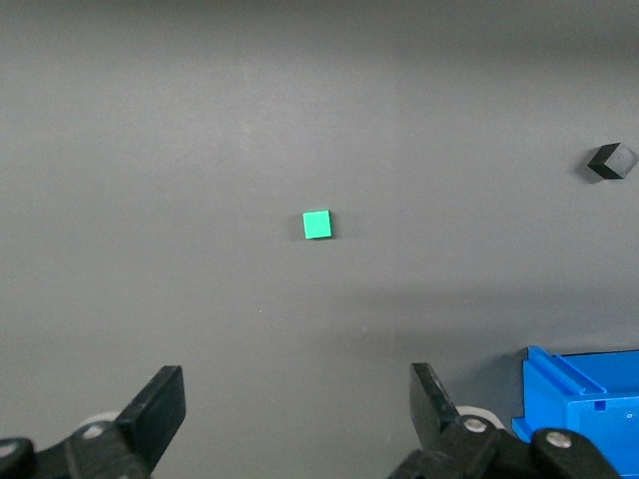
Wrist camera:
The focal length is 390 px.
The surface at column 438, row 141 and the surface at column 453, row 455: which one is nearer to the camera? Return JSON. -> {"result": "surface at column 453, row 455"}
How long would a straight line from the surface at column 453, row 455 to the surface at column 119, row 54 be, in inches? Return JSON. -> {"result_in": 25.1}
Can you tell how far the surface at column 119, row 54 is from the camera, in inches? Return JSON. -> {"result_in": 21.4}
Can you tell how far the surface at column 335, row 406 is from the camera, in inches? Return JSON. -> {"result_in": 23.7}
How far does the surface at column 613, row 328 lie from the point of view of this shot, in inches? Return JSON. -> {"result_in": 22.6}
What is the depth value of the surface at column 388, row 110, in inches? Return JSON. -> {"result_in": 21.3}
